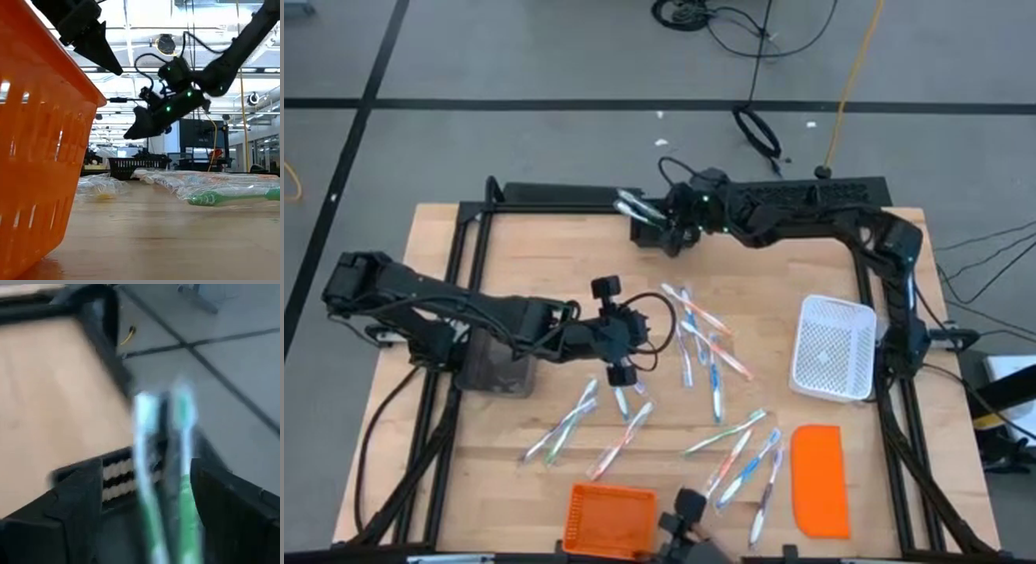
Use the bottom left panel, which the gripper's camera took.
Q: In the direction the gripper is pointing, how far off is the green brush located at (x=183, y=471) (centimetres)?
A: 5.3 centimetres
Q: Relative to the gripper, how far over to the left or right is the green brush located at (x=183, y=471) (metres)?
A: right by 0.031 metres
